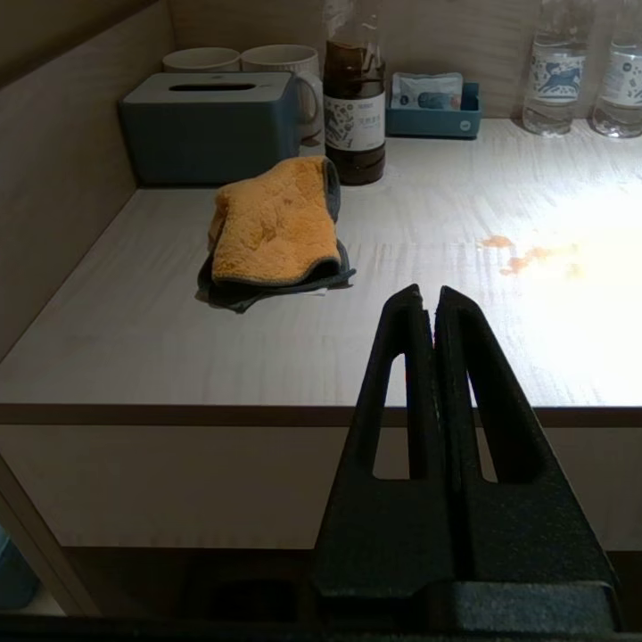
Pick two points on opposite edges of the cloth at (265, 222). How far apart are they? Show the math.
Real size ~ 9.8 cm
Opposite edges: (253, 178), (284, 292)
Size in pixels = sqrt((284 - 253)**2 + (292 - 178)**2) = 118 px
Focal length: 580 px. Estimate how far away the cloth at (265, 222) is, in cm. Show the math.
Depth = focal length * real size / size in pixels = 580 * 9.8 / 118 = 48.2 cm
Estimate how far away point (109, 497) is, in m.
0.42
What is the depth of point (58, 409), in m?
0.37
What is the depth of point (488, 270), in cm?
48.1
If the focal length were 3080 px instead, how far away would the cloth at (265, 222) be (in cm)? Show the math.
Depth = focal length * real size / size in pixels = 3080 * 9.8 / 118 = 255.8 cm
